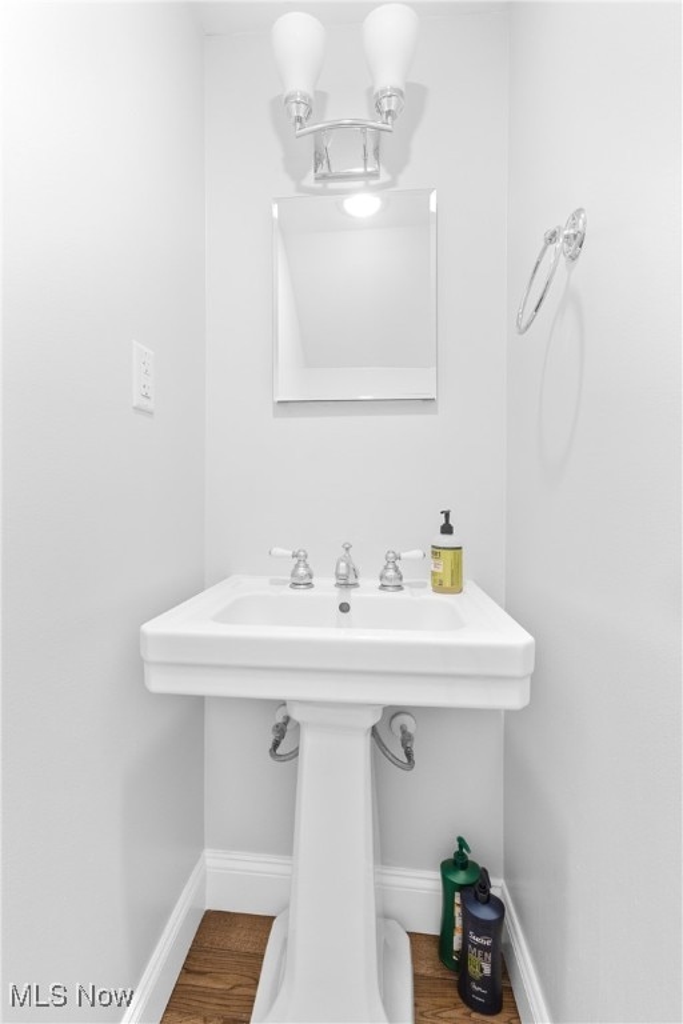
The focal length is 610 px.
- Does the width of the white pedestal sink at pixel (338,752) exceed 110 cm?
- Nope.
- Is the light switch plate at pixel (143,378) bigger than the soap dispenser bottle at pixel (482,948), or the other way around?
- The soap dispenser bottle.
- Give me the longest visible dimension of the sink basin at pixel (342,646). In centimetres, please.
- 54.3 cm.
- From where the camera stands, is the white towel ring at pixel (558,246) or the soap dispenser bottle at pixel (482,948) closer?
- The white towel ring.
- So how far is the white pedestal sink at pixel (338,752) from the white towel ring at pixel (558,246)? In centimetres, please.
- 83.1 cm.
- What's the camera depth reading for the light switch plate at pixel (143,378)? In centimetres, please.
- 98.6 cm.
